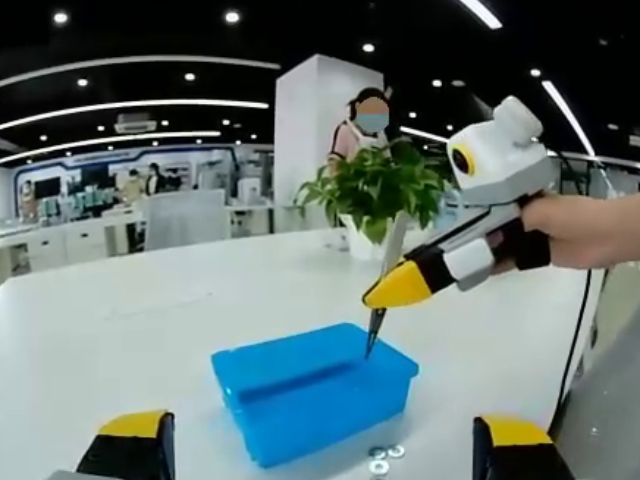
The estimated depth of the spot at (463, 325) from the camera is 45 cm.
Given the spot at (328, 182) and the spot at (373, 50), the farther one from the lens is the spot at (373, 50).
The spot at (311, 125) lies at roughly 315 cm from the camera.
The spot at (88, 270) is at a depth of 77 cm.
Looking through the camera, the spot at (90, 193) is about 414 cm away.
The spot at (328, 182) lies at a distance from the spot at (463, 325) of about 54 cm.
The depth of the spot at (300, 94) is 330 cm.
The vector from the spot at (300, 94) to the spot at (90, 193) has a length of 381 cm.
